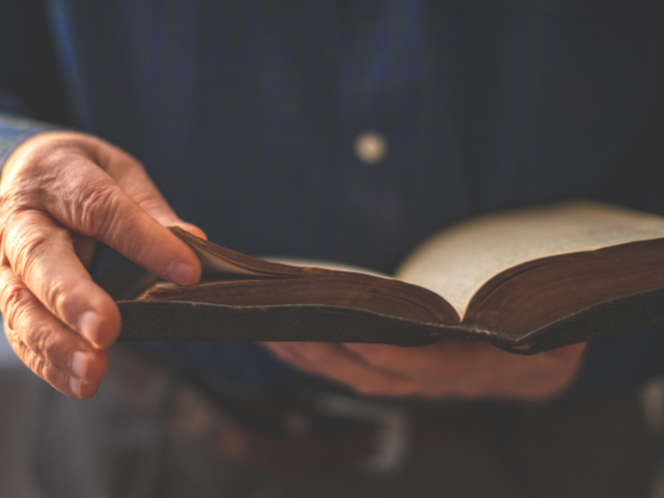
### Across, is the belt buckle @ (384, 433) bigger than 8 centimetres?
no

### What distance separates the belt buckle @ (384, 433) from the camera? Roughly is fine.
0.28 metres

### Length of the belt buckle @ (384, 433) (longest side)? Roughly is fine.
0.07 metres

